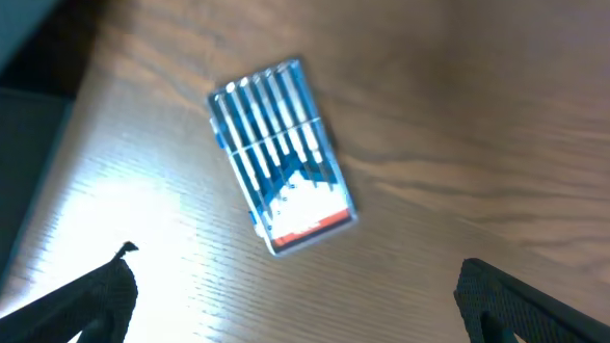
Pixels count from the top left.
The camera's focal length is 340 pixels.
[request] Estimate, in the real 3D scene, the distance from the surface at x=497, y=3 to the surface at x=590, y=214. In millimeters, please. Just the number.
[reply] 199
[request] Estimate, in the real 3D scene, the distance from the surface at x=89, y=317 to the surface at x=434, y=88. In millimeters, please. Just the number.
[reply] 261
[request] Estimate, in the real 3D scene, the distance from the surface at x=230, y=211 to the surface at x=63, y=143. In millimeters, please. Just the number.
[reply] 129
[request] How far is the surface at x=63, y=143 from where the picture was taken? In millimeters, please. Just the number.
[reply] 235
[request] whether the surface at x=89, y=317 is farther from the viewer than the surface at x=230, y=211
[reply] no
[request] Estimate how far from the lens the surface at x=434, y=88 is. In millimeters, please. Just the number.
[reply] 264
